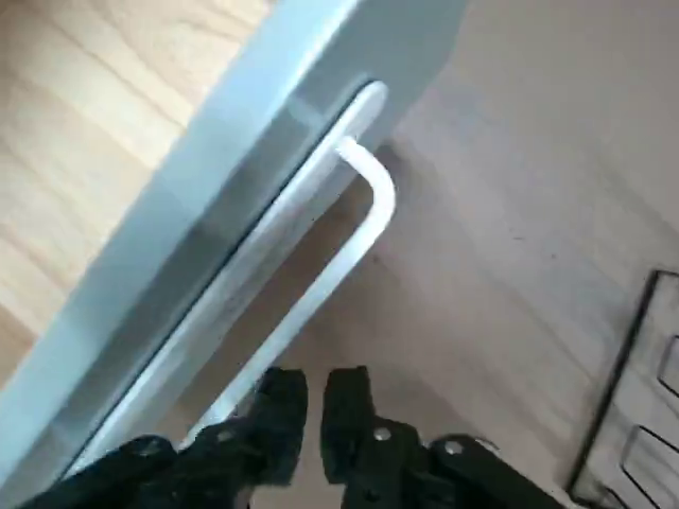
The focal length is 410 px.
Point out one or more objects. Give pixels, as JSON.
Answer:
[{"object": "white handle", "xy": [330, 278]}]

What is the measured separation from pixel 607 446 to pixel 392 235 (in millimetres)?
278

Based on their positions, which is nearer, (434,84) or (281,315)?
(434,84)

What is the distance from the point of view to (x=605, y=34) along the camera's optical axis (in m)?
0.34

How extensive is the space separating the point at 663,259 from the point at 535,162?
0.451 ft

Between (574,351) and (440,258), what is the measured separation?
14.7 centimetres

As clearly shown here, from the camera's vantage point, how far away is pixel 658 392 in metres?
0.36

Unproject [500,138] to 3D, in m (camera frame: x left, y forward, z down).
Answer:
(-0.140, 0.364, -0.108)

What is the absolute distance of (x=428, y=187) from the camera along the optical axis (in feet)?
1.24

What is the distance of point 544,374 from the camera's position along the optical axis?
0.38 metres

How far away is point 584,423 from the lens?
0.38 m

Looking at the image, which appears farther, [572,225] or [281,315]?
[281,315]

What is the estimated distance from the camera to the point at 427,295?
1.275 ft

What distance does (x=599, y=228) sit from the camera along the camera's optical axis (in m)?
0.36

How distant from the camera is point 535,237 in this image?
0.37 meters

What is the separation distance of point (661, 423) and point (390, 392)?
0.24 metres

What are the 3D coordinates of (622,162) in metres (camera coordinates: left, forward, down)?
(-0.241, 0.350, -0.083)
